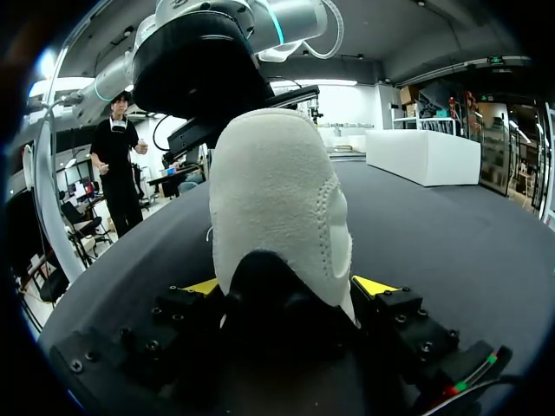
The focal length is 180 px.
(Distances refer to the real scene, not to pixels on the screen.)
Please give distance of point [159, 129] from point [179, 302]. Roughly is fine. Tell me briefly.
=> About 621 cm, straight-line.
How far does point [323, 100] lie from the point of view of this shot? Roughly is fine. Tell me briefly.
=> 397 cm or so.
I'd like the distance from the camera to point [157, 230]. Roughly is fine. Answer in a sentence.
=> It's roughly 26 cm from the lens.
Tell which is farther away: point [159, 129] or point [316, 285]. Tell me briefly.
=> Point [159, 129], by depth.
